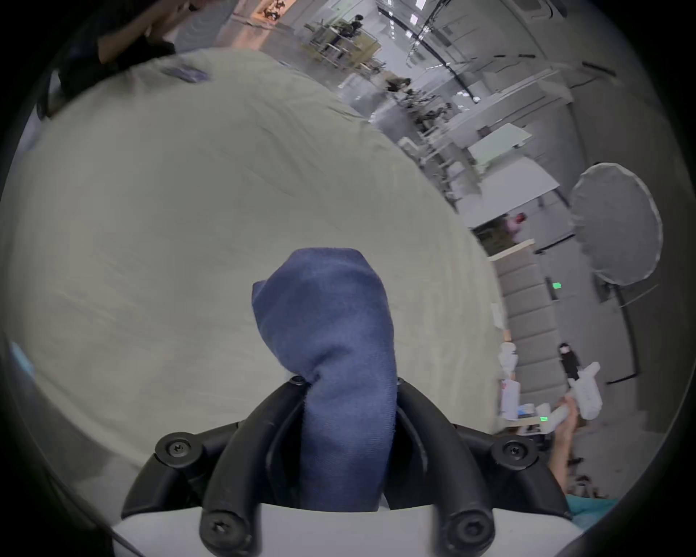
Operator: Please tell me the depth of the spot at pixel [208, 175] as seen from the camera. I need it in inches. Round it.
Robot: 9 inches.
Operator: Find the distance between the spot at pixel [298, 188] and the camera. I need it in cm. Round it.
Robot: 34 centimetres.
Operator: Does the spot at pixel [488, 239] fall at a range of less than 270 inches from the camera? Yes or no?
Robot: Yes.
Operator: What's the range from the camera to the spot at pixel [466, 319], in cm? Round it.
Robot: 63 centimetres.
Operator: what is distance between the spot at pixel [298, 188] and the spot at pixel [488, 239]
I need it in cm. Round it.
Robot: 437 centimetres.
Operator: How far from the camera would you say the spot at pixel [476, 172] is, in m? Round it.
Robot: 2.79 metres.
